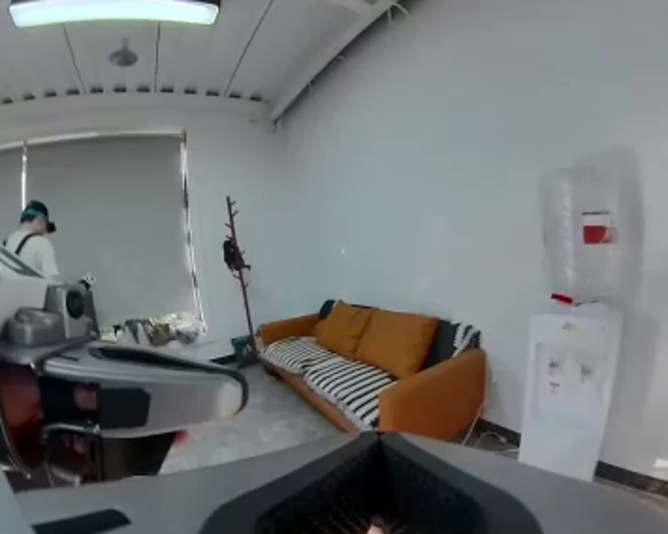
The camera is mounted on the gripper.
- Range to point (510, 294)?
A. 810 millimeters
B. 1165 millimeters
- B
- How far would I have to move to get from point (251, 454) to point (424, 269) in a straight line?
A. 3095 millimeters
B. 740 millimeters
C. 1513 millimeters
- C
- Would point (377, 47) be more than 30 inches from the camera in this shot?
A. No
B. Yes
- B
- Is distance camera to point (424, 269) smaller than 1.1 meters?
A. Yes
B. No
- B
